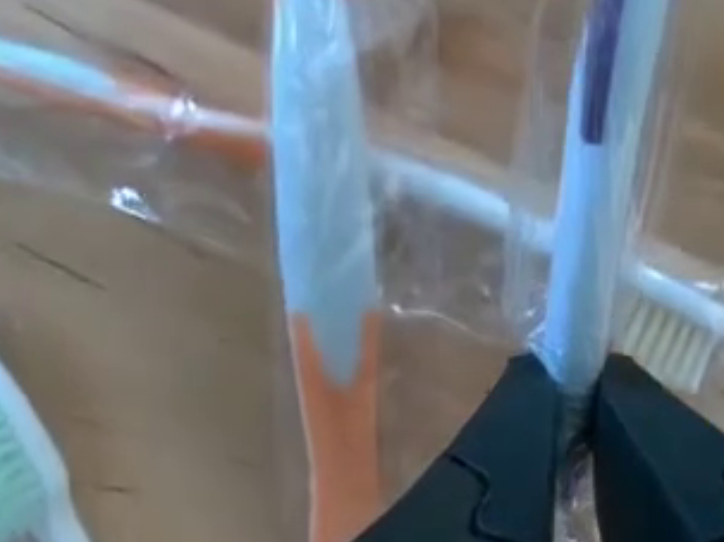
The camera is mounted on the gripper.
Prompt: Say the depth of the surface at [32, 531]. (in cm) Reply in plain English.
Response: The camera sees the surface at [32, 531] at a depth of 13.8 cm.

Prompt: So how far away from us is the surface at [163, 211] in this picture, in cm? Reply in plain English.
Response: Relative to the camera, the surface at [163, 211] sits at a depth of 13.5 cm.

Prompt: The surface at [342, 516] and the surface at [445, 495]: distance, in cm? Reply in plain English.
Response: The segment joining the surface at [342, 516] and the surface at [445, 495] has a length of 7.1 cm.

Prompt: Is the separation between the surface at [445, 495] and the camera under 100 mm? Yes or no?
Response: yes

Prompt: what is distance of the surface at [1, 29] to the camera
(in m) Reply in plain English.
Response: The surface at [1, 29] is at a depth of 0.134 m.

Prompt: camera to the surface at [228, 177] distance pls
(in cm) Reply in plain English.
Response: Looking through the camera, the surface at [228, 177] is about 13.3 cm away.

